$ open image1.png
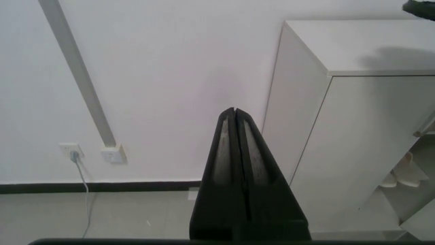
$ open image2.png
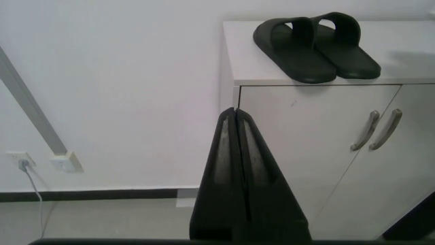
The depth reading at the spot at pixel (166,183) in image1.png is 1046 millimetres.
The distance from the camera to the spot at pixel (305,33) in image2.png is 406 millimetres.
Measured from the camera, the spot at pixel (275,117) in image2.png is 384 millimetres away.
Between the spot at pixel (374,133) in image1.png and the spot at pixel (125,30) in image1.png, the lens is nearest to the spot at pixel (374,133) in image1.png.
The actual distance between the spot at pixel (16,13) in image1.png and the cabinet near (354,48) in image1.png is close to 828 millimetres.
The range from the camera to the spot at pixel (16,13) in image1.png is 575 millimetres.
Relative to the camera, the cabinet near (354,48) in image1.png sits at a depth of 440 millimetres.
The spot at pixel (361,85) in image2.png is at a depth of 354 millimetres.
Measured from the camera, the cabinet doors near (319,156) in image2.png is 468 millimetres away.
